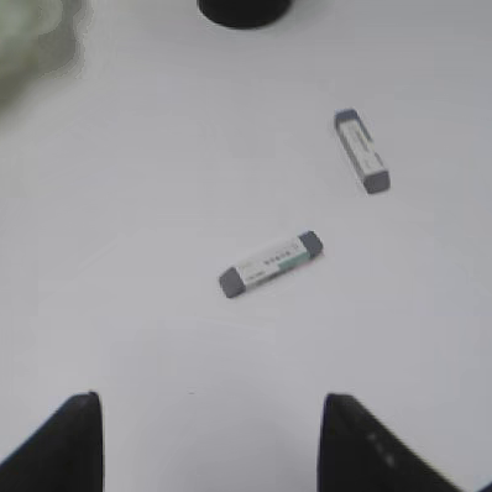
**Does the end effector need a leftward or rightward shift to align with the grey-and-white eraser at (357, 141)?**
right

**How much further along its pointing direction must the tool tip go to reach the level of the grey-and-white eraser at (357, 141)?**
0.304 meters

